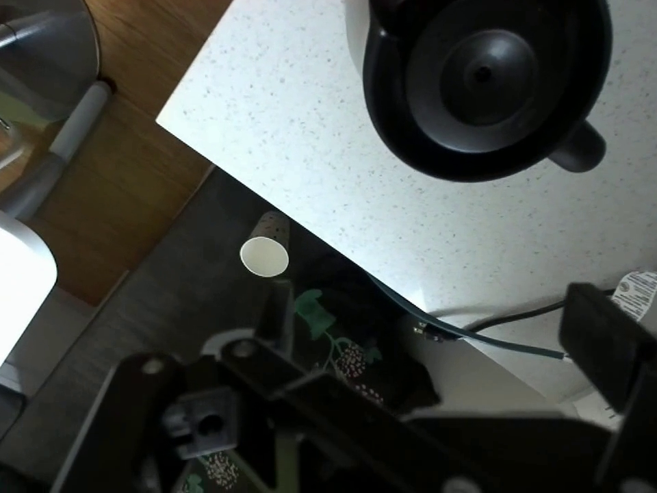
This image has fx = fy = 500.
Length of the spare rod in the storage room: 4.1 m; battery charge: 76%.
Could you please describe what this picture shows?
A view past dark gripper parts shows a pale speckled tabletop with a black, rounded, lidded object on it, while a paper cup, some dark fabric with a plant pattern and a cable can be seen around and below its edge.
What is the depth value of pixel [309, 119]? I need it in cm. Leave out the unit.
47.1
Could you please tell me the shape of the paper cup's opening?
The cup's opening is round.
What is the depth value of pixel [328, 178]? I need it in cm. Leave out the unit.
50.8
Could you figure out which of the white speckled counter at pixel [274, 130] and the matte black round lid at pixel [482, 96] is farther away?
white speckled counter
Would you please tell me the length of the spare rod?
The spare rod is 4.1 m long.
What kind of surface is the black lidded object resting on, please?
It is on a white, speckled tabletop or counter.
